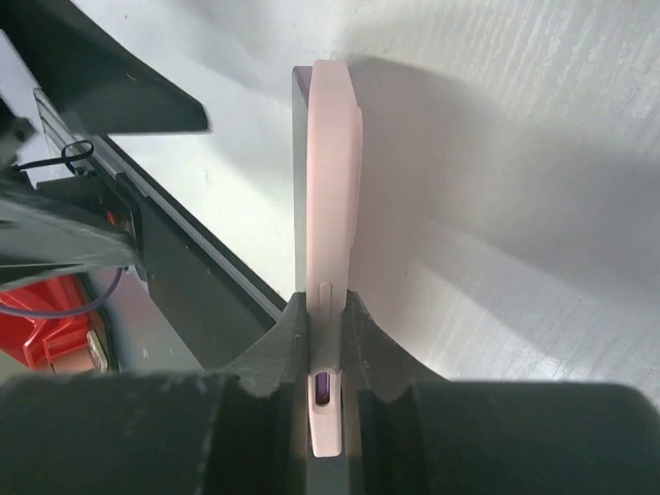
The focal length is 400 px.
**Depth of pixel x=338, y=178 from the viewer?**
97 millimetres.

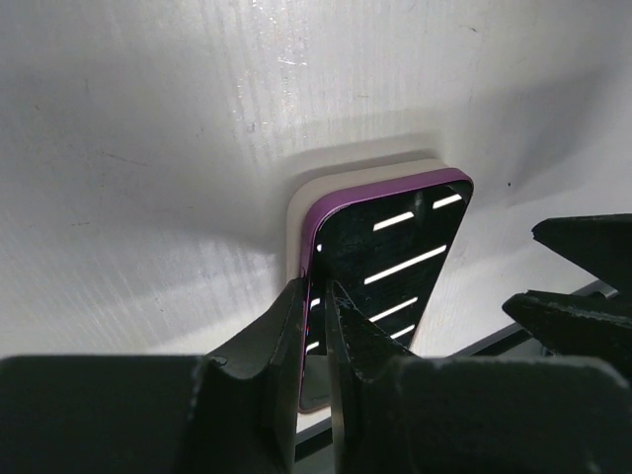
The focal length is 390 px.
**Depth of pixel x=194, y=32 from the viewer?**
95 millimetres.

